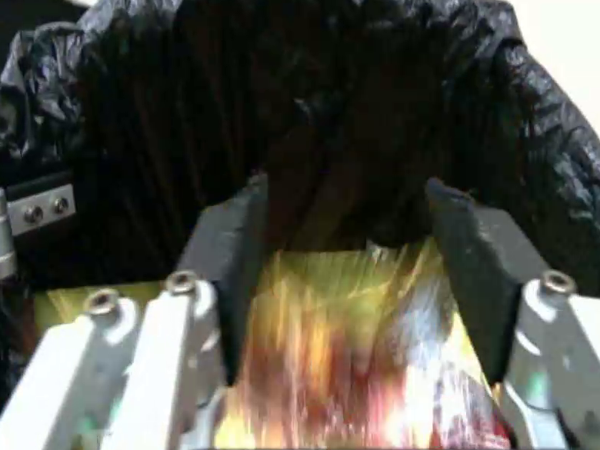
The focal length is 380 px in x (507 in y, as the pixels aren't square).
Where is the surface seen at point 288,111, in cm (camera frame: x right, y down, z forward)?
(-0.6, -4.4, 19.5)

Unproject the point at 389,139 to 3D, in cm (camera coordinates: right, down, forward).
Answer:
(4.9, -3.5, 20.3)

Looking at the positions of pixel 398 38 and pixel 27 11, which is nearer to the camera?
pixel 398 38

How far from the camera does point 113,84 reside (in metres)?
0.171

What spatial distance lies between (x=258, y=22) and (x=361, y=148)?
74 millimetres

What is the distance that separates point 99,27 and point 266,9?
0.239ft

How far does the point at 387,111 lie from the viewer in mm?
195

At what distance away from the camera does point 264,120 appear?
0.647ft

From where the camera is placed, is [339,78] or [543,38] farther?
[543,38]

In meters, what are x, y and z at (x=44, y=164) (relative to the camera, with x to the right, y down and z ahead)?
(-0.108, -0.019, 0.163)

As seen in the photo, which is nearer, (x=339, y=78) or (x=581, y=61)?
(x=339, y=78)

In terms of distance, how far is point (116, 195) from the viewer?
0.192 meters

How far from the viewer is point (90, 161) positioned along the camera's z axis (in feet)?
0.581

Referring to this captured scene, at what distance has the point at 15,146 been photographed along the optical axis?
0.512ft

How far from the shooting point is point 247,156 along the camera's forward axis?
0.204 metres

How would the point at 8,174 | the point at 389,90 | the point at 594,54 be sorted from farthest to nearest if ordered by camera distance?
1. the point at 594,54
2. the point at 389,90
3. the point at 8,174

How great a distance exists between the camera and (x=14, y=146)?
0.156 metres

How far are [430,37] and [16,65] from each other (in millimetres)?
180

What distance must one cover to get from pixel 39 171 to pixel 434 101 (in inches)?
7.25

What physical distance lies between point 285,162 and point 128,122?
0.078 m

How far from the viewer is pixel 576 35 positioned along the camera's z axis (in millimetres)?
548

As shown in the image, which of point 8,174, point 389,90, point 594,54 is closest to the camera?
point 8,174
